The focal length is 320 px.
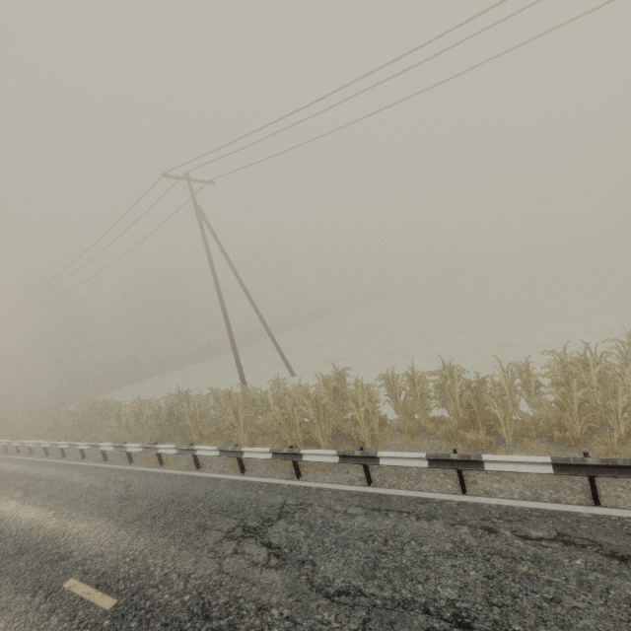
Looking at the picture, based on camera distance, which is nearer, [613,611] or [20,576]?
[613,611]

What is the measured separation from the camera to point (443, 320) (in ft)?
88.8

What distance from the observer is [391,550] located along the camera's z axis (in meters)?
5.12

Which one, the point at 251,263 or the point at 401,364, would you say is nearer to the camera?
the point at 401,364

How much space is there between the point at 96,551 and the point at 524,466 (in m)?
9.06

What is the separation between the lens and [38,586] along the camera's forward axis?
6.45 m

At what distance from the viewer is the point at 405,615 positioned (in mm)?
4082

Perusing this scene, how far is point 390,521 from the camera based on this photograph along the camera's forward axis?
227 inches

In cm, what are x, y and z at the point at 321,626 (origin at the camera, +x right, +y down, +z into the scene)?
(9, 416, 422)

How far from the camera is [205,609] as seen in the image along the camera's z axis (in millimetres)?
4918

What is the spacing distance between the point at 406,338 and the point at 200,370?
78.6 ft

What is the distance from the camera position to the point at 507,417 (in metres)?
7.26

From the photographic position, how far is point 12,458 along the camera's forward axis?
55.8ft

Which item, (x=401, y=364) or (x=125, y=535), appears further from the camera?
(x=401, y=364)

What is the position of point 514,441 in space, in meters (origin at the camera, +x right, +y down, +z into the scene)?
(4.61, 2.92, 7.32)

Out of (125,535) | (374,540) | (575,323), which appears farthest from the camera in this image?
(575,323)

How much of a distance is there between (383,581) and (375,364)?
1503 centimetres

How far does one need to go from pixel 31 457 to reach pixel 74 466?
564 cm

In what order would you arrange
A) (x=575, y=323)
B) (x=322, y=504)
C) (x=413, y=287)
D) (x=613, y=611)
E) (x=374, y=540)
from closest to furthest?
(x=613, y=611), (x=374, y=540), (x=322, y=504), (x=575, y=323), (x=413, y=287)

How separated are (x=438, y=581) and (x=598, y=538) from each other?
2.36 metres
